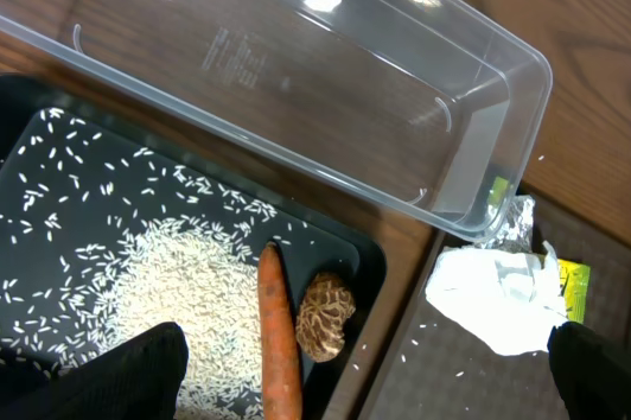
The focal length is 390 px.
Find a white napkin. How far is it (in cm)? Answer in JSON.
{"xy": [492, 288], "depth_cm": 30.9}
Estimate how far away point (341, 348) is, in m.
0.275
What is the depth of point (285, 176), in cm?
29.8
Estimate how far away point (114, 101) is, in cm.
26.8
